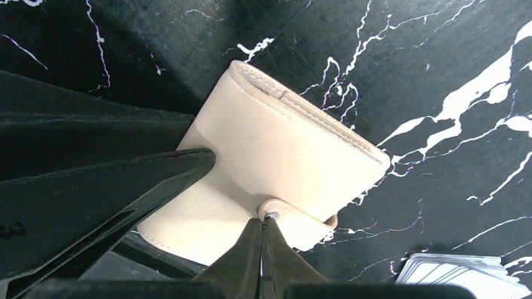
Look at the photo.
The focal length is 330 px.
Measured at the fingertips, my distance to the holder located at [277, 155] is 35 millimeters.
